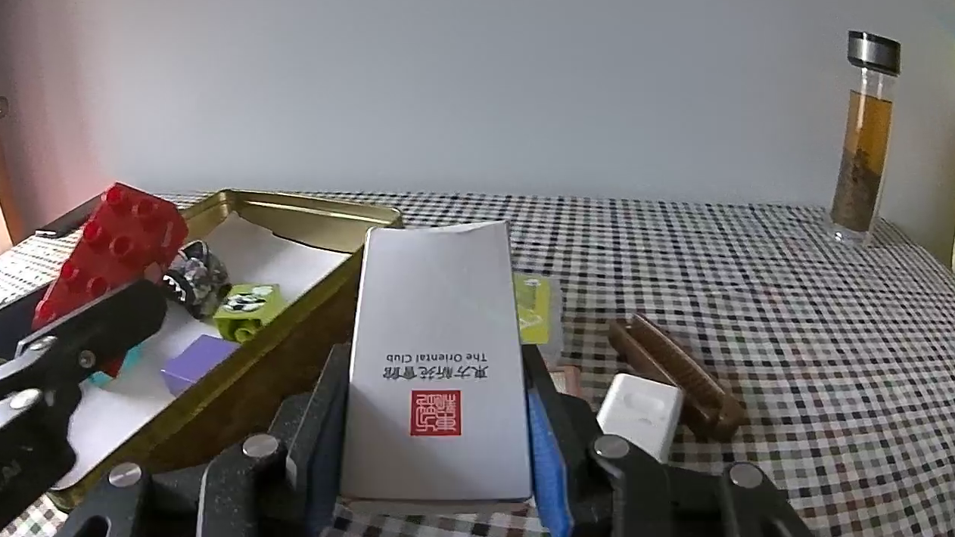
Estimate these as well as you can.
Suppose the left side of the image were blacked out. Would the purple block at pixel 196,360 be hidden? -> yes
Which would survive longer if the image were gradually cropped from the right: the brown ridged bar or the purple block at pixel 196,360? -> the purple block
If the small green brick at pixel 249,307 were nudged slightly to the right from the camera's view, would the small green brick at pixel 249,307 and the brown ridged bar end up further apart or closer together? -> closer together
